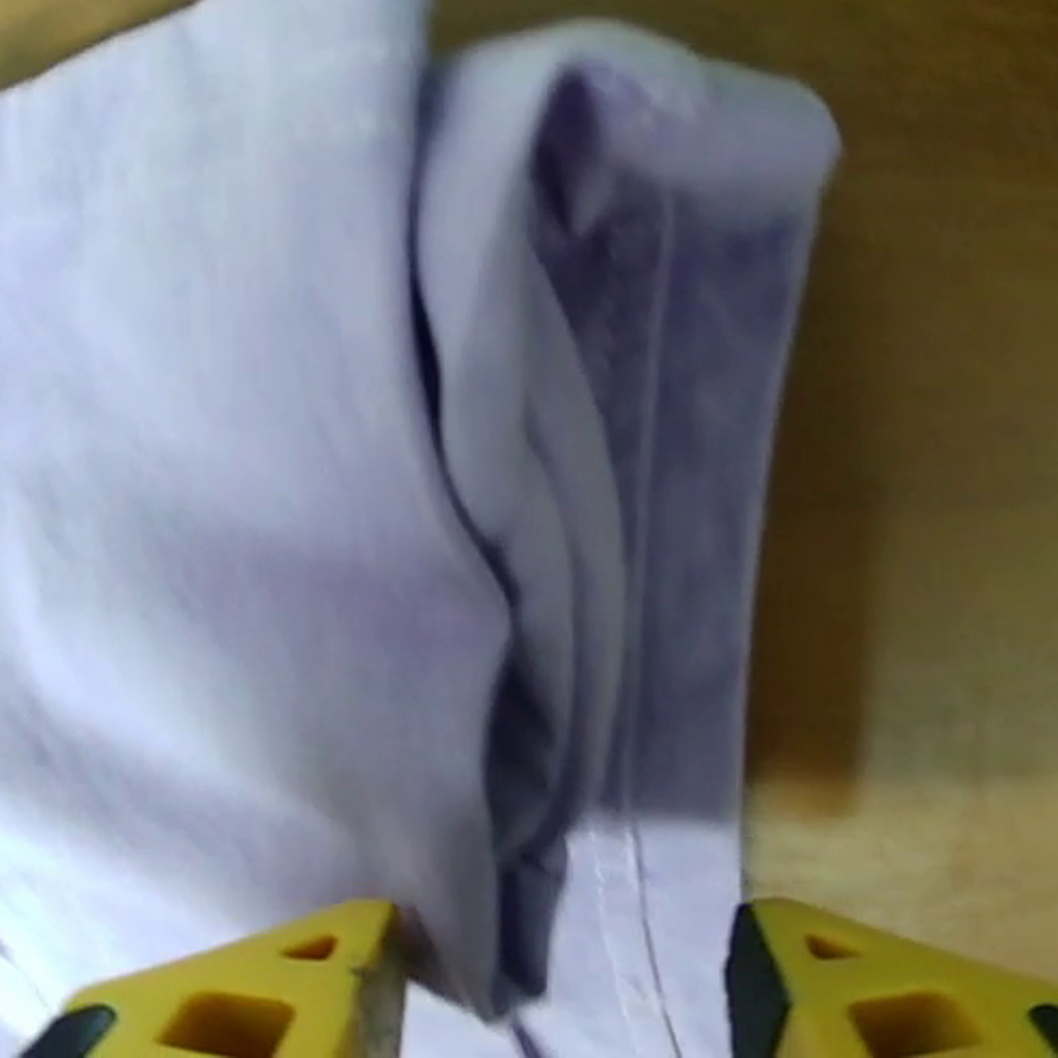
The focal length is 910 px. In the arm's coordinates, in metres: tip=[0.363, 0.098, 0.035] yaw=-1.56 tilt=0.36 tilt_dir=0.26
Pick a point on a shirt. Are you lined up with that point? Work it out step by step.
Shirt: at (187, 462)
Where the gripper would land: (630, 814)
Offset right in the image ≈ -0.049 m
Offset up in the image ≈ 0.049 m
Image right, in the arm's axes = (cos(yaw), sin(yaw)) = (cos(-1.56), sin(-1.56)) = (0.011, -1.000)
Image up, in the arm's axes = (-sin(yaw), cos(yaw)) = (1.000, 0.011)
Move = offset right * image right + offset up * image up = -0.049 * (0.011, -1.000) + 0.049 * (1.000, 0.011) = (0.048, 0.050) m
New position = tip + move = (0.363, 0.098) + (0.048, 0.050) = (0.411, 0.148) m
Length of the move = sqrt(0.048^2 + 0.050^2) = 0.069 m
Lined up (within 0.02 m)? 0.069 >= 0.02, so no
